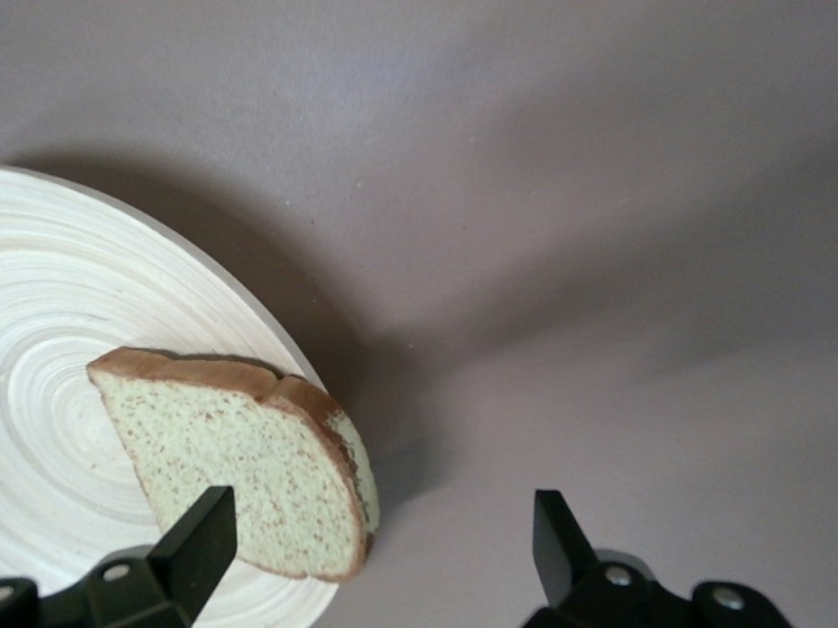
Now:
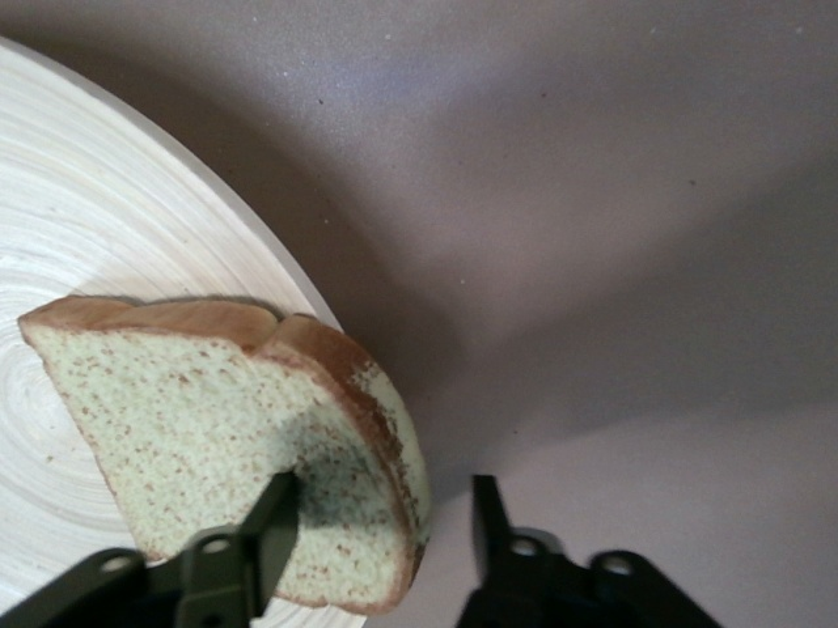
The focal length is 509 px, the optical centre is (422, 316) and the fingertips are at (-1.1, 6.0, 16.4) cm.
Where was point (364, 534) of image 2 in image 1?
[332, 527]
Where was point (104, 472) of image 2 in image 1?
[139, 478]
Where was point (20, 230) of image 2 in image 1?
[91, 302]
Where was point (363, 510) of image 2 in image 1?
[330, 510]
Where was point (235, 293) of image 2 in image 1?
[248, 355]
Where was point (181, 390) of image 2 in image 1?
[206, 423]
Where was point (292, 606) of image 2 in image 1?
[283, 580]
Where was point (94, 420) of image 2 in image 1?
[137, 440]
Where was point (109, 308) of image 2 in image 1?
[154, 360]
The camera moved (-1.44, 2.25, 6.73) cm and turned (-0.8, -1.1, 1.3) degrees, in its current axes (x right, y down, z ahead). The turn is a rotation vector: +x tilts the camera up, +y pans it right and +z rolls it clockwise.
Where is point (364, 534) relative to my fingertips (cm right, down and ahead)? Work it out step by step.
Match in image 1: (332, 527)
Lens distortion: small, but the parallax is too slight for a reliable depth
Estimated depth ≈ 14.8 cm
Right of the camera = (x - centre x) · depth / focal length = (364 - 422) · 14.8 / 509 = -1.7 cm
Down from the camera = (y - centre y) · depth / focal length = (534 - 316) · 14.8 / 509 = 6.3 cm
From the fingertips = (right, down, depth) - fingertips = (-1.7, 6.3, 14.8) - (-1.1, 6.0, 16.4) = (-0.6, 0.3, -1.6) cm
Between the fingers? yes
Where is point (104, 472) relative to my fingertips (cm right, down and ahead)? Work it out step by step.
Match in image 1: (139, 478)
Lens distortion: small
Without the rotation = (139, 478) rotated by (0.8, 1.1, -1.3) degrees = (156, 475)
Parallax in x = 156 - 104 = 52 px
Pixels from centre = 156 - 422 = -266 px
Depth = (focal length · move right - pixels from centre · move ahead) / parallax = (509 · (-1.44) - (-266) · 6.73) / 52 = (-732.96 - (-1790.18)) / 52 = 1057.22 / 52 = 20.3 cm
Right of the camera ≈ -12.8 cm
Down from the camera ≈ 6.4 cm
From the fingertips = (right, down, depth) - fingertips = (-12.8, 6.4, 20.3) - (-1.1, 6.0, 16.4) = (-11.7, 0.4, 3.9) cm
Between the fingers? no
